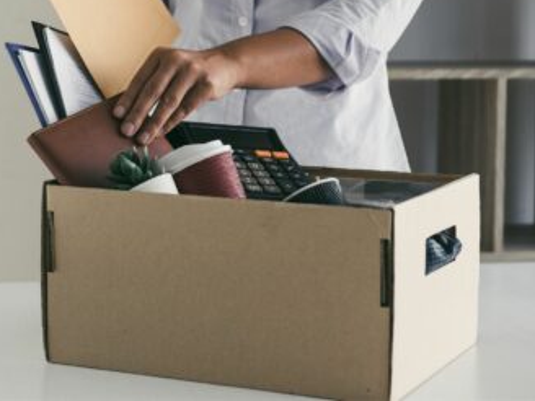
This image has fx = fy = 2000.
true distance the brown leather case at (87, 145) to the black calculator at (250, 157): 0.2 m
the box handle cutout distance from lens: 2.0 m
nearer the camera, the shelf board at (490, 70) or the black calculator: the black calculator
